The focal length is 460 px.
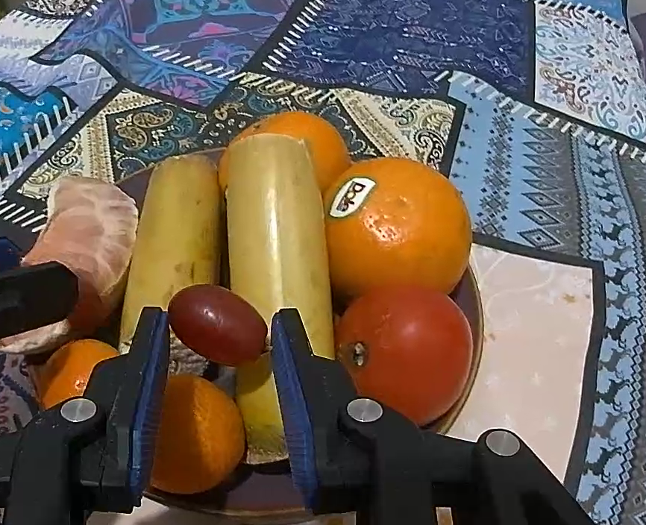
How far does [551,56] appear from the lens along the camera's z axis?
1.054 feet

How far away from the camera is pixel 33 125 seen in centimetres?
25.1

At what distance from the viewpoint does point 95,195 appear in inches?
7.61

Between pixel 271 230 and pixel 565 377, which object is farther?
pixel 565 377

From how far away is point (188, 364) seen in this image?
15.6 cm

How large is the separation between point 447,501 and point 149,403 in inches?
2.33

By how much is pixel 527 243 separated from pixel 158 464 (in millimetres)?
198

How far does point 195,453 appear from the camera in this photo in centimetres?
11.7

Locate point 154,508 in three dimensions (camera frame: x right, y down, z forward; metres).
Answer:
(-0.056, 0.093, 0.145)

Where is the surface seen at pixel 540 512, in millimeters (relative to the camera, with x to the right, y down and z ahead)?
(38, 41, 62)

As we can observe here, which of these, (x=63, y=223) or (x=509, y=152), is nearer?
(x=63, y=223)

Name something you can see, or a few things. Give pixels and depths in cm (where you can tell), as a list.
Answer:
- small dark-red fruit (218, 334): 11.3 cm
- brown plate (474, 315)
- pink pomelo wedge (88, 241): 17.4 cm
- red tomato (409, 349): 13.8 cm

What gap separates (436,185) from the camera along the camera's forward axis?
7.04 inches

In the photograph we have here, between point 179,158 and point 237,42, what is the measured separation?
0.187m

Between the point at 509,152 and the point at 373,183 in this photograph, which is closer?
the point at 373,183

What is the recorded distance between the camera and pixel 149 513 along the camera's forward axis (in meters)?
0.144

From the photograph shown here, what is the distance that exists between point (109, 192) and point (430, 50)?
25.6 centimetres

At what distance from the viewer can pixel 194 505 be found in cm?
12.6
